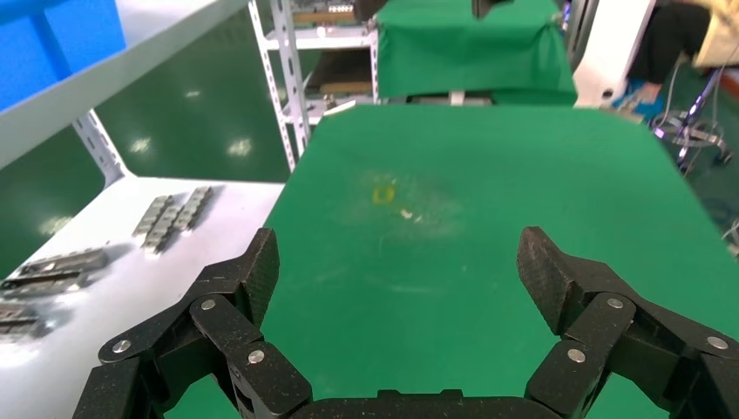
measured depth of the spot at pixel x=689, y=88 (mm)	1924
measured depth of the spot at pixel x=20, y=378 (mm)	493
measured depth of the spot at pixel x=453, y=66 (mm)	1183
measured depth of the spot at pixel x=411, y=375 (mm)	360
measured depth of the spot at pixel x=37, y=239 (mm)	1650
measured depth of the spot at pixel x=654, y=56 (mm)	1516
